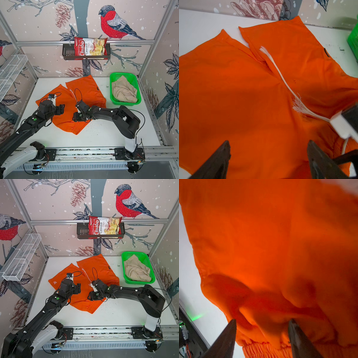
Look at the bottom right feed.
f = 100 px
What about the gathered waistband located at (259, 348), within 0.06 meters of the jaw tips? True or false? true
